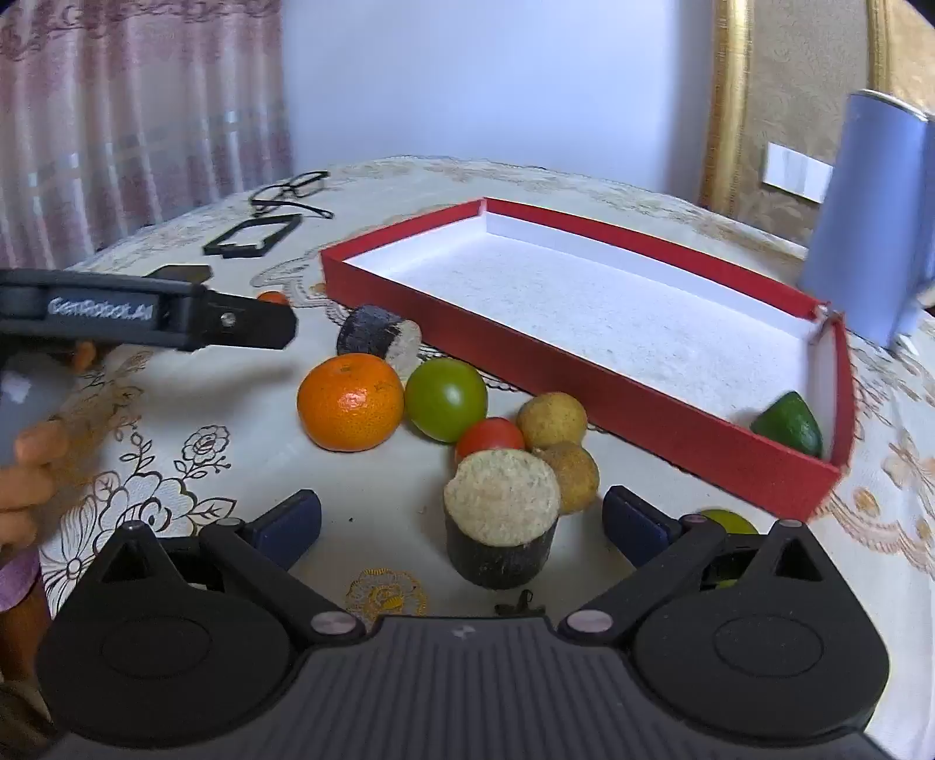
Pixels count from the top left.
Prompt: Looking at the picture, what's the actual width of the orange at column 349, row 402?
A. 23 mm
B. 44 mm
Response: B.

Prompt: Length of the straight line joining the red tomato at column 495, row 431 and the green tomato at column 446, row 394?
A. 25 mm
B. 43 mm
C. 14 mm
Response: A.

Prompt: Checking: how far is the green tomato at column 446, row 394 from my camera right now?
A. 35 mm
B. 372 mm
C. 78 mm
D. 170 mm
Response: D.

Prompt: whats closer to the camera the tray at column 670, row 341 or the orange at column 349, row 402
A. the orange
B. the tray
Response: A.

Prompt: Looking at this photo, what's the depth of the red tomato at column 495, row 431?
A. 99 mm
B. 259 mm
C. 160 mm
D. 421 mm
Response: C.

